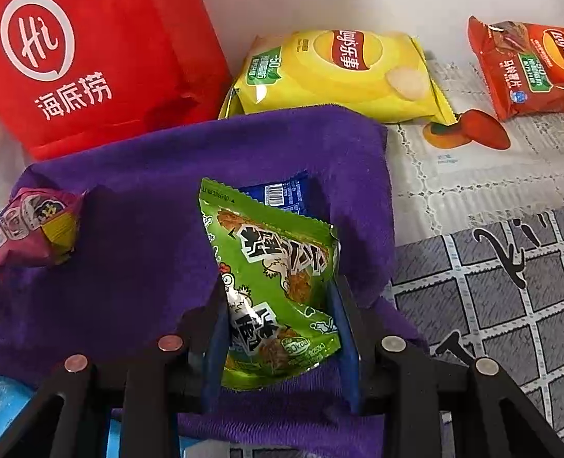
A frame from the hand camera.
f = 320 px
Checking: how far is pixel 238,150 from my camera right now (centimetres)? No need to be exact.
I'd say 23 cm.
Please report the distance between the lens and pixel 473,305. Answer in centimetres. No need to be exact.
It's roughly 15 cm from the lens.
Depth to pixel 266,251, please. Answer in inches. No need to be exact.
The depth is 4 in.
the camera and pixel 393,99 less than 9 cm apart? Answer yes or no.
no
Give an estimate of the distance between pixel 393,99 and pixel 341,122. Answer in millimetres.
53 mm or so.
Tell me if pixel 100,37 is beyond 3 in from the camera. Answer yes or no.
yes
